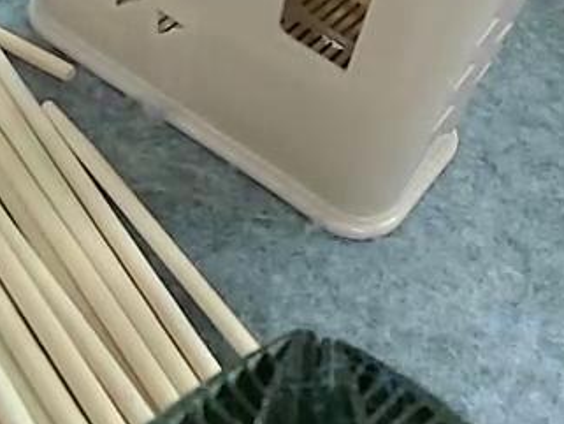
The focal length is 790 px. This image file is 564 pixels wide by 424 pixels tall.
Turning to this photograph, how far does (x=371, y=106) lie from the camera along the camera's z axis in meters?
0.204

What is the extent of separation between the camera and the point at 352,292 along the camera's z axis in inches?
9.01

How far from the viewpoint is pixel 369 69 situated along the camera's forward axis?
196 millimetres

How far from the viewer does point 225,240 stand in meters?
0.232

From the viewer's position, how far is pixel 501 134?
284 mm

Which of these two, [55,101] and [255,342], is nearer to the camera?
[255,342]

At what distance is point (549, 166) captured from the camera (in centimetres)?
27.8

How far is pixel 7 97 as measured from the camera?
0.785 ft

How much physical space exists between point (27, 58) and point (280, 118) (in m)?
0.085

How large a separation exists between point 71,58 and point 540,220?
16.3cm

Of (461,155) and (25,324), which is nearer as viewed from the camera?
(25,324)

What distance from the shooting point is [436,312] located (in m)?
0.230

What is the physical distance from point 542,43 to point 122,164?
0.186 metres

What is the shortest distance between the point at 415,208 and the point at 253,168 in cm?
5.4

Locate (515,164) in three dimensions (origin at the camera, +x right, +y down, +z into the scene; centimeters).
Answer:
(8.3, -1.7, 27.5)

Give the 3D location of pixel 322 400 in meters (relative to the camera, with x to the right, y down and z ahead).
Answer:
(0.006, 0.026, 0.109)

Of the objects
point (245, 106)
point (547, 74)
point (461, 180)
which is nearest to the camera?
point (245, 106)

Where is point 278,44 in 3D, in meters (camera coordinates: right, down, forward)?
(-0.001, -0.044, 0.209)

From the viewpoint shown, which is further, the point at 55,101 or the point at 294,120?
the point at 55,101

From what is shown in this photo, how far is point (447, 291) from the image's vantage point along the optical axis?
236mm

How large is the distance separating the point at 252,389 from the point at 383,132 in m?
0.113

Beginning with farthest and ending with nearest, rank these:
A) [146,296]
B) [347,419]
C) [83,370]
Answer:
1. [146,296]
2. [83,370]
3. [347,419]

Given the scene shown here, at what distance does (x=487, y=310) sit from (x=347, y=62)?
8.9cm
